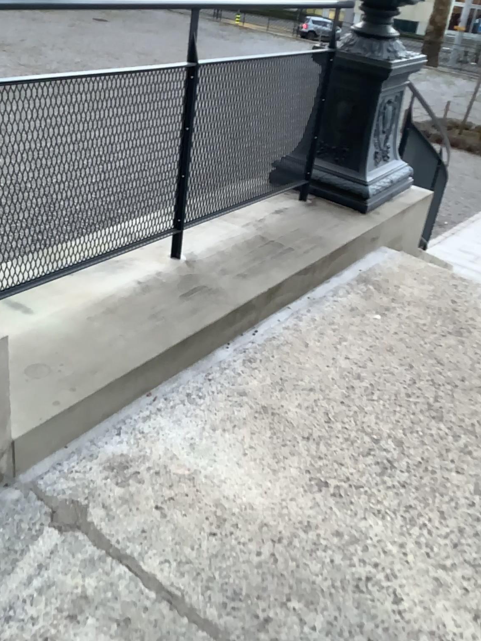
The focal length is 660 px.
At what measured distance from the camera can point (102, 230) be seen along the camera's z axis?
238cm

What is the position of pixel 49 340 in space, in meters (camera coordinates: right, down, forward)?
(-0.64, 0.07, 2.18)

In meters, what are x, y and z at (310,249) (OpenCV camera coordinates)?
(0.33, -0.33, 3.09)

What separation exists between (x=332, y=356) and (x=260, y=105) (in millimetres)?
1183

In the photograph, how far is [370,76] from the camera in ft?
11.0

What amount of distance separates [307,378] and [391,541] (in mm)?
753

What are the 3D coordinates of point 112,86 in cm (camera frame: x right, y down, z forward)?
(-42, -78, 214)

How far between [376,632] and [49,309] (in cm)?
147

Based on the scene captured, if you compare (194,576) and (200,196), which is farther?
(200,196)

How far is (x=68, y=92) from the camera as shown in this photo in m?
2.00

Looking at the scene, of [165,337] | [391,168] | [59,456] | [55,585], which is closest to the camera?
[55,585]

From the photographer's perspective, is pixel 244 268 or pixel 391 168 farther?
pixel 391 168

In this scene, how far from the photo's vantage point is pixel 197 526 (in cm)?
179

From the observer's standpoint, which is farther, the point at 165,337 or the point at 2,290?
the point at 165,337

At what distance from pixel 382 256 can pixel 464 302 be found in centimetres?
56

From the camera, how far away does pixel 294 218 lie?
3396 mm

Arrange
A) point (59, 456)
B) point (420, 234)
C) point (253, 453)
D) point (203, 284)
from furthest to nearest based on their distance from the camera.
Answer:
point (420, 234)
point (203, 284)
point (253, 453)
point (59, 456)

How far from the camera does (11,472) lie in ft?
6.00

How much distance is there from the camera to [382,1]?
3256mm

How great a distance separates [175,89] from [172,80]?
0.05m

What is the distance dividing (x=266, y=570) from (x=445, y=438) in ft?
2.87

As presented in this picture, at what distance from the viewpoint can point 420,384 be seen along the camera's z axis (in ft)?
8.30

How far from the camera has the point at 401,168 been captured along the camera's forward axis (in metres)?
3.92
